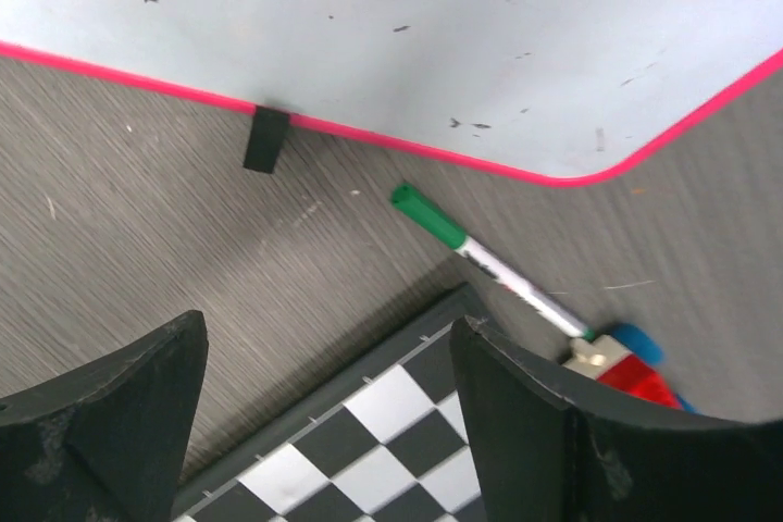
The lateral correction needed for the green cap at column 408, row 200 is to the right.
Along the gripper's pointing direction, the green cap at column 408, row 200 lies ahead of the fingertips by 81 mm.
